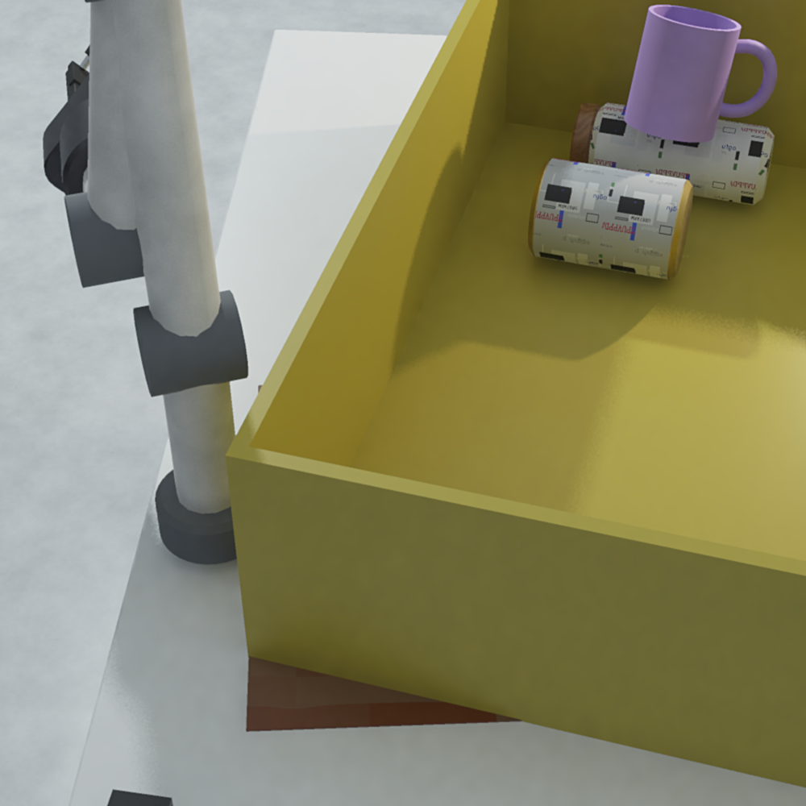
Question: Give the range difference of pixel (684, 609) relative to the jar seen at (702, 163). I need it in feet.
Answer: -1.4

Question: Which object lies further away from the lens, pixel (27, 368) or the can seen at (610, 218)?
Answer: pixel (27, 368)

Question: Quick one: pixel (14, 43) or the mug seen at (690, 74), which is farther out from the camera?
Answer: pixel (14, 43)

